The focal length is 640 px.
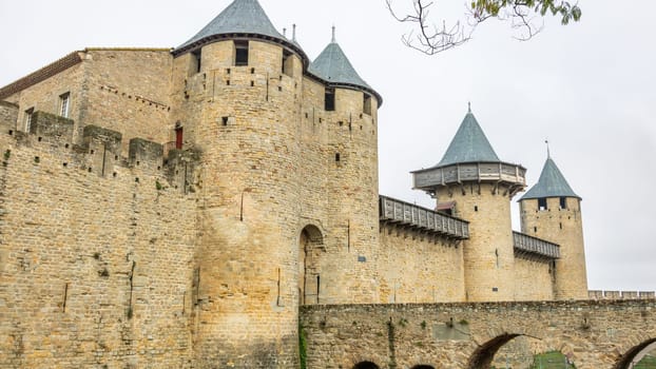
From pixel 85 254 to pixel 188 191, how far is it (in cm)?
392

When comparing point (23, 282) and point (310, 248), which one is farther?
point (310, 248)

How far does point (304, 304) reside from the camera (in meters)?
22.5

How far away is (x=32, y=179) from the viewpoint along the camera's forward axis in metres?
15.2

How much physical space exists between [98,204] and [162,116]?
5.05 m

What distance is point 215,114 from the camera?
65.2 feet

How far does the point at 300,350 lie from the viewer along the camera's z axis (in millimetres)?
20297

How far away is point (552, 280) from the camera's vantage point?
1738 inches

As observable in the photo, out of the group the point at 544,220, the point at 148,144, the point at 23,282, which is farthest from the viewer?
the point at 544,220

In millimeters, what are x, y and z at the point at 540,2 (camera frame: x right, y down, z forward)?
(2805, -2402, 8508)

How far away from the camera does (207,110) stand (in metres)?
20.0

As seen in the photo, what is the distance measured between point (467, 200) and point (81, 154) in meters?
21.4

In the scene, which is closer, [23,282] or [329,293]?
[23,282]

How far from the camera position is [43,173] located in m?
15.5

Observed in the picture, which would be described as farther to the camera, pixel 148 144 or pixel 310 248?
pixel 310 248

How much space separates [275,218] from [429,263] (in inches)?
472

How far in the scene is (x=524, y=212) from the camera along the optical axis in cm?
4588

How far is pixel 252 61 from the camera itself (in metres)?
20.2

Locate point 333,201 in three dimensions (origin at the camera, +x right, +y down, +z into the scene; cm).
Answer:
(21, 63, 2333)

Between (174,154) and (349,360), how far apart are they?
26.7 feet

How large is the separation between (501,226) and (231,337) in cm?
1878

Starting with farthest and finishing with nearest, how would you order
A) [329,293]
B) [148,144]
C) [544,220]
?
[544,220] → [329,293] → [148,144]

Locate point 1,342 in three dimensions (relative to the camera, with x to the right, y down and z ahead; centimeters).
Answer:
(-713, 344, 1408)
